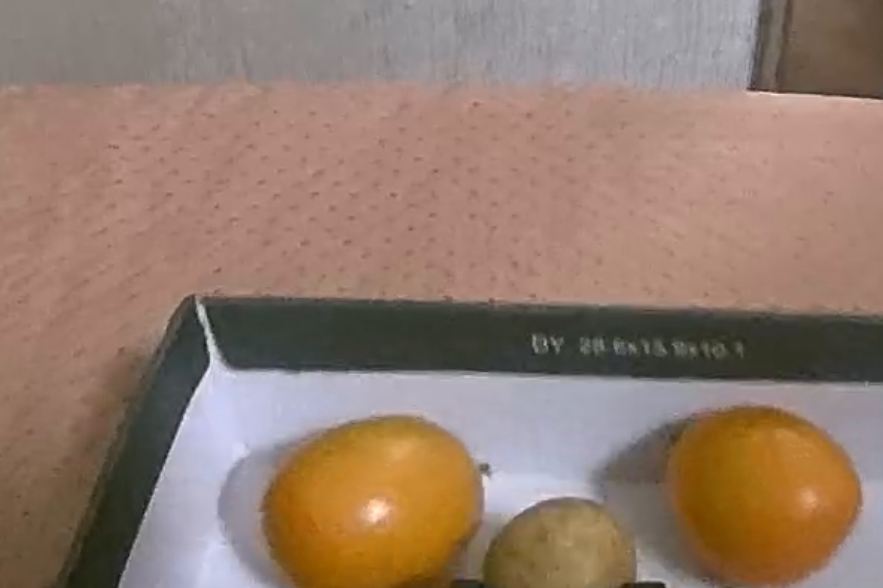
[request] To separate the orange at (763, 494) from the small brown fruit at (563, 561) by inserting the gripper between them, on which side of the orange at (763, 494) does it enter in the image, right or left?
(A) left
(B) right
[reply] A
[request] Suppose the small brown fruit at (563, 561) slid a tiny bit right within the picture. Would its on-screen distance from the orange at (763, 494) grow?
(A) no
(B) yes
[reply] A
